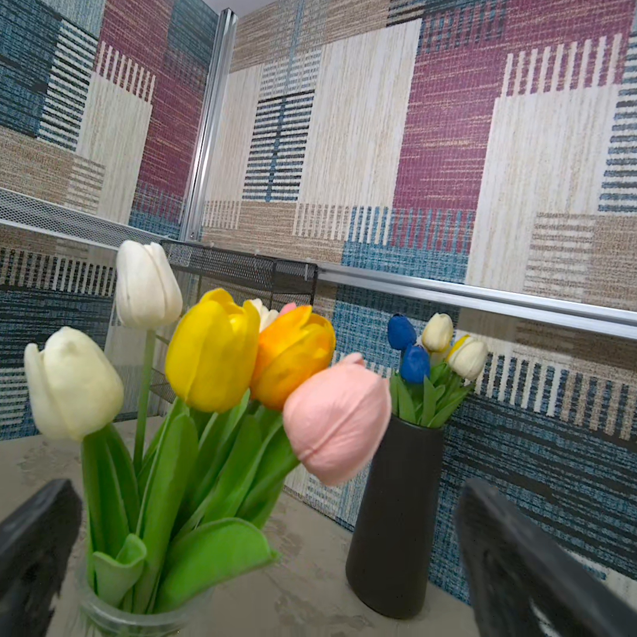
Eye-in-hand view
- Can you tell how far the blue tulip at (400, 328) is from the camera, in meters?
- around 0.489 m
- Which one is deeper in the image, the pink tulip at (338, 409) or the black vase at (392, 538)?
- the black vase
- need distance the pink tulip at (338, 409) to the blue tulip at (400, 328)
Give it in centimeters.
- around 37.4 cm
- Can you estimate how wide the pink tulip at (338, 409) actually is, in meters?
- around 0.042 m
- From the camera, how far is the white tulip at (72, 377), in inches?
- around 6.2 in
